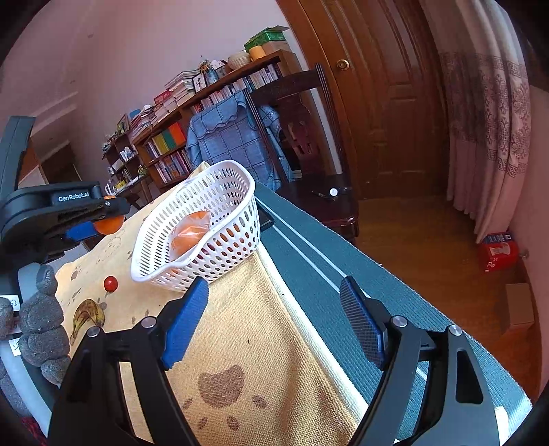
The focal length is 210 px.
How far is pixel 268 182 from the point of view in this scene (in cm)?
110.8

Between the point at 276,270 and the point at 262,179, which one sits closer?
the point at 276,270

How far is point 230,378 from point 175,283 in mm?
101

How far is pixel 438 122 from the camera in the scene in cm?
85.1

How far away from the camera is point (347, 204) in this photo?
72.8 centimetres

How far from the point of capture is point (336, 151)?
128.2 cm

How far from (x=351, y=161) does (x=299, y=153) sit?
1.617ft

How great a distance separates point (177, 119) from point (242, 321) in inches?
66.28

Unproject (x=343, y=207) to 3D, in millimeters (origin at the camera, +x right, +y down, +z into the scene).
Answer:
(254, -63, 726)

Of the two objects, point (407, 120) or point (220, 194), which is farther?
point (407, 120)

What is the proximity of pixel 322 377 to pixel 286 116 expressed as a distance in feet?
3.298

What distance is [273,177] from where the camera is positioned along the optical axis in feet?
3.660

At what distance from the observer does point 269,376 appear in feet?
0.410

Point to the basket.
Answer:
[220,220]

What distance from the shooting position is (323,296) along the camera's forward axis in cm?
17.2

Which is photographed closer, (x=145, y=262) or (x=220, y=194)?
(x=145, y=262)

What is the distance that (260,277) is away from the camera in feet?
0.670

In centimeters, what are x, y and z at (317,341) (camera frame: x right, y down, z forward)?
(3.3, 8.4, 13.4)
